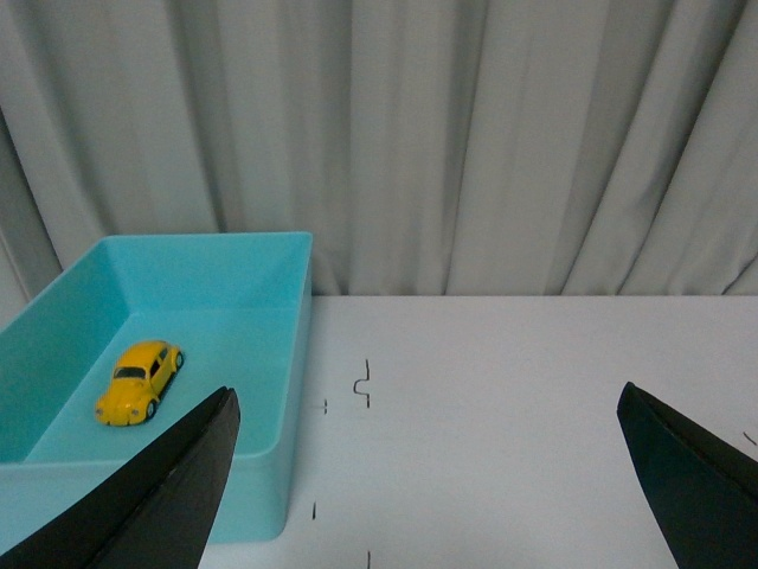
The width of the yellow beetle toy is 4.5 cm.
